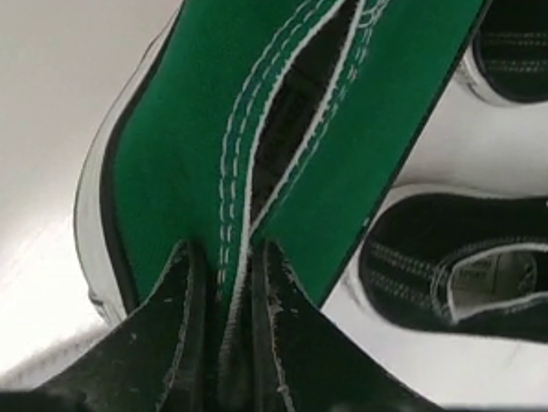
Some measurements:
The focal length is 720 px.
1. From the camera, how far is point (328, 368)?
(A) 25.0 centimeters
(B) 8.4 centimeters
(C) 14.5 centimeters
(B) 8.4 centimeters
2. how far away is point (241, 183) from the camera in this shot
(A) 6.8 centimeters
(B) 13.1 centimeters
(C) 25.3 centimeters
(B) 13.1 centimeters
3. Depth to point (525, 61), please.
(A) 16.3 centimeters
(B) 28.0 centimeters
(B) 28.0 centimeters
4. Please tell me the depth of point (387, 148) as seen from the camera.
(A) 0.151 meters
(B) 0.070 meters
(A) 0.151 meters
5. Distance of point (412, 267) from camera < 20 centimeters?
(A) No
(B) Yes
(A) No
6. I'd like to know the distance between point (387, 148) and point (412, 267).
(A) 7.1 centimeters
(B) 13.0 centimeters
(B) 13.0 centimeters
